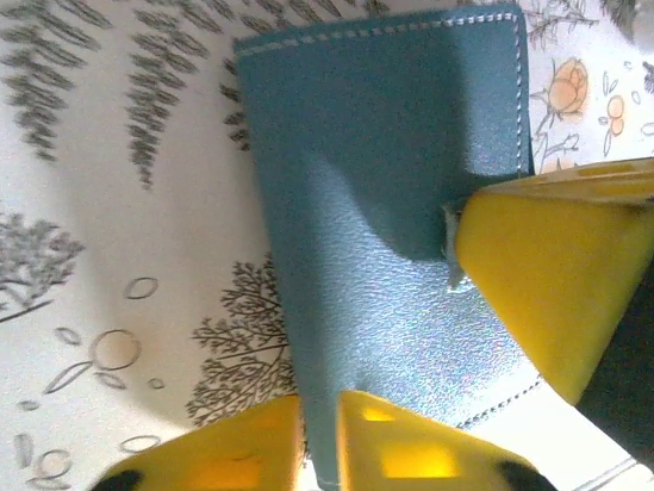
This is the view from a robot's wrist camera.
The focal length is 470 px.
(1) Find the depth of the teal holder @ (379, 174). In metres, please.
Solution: Looks like 0.098 m.
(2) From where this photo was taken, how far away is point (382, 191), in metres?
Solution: I'd estimate 0.099 m.
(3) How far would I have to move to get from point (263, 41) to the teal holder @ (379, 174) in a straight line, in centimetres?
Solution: ~3.5 cm
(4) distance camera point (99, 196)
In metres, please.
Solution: It's about 0.088 m away.
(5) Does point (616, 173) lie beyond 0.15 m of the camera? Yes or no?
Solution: no
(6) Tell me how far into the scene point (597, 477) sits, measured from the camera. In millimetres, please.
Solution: 194 mm.
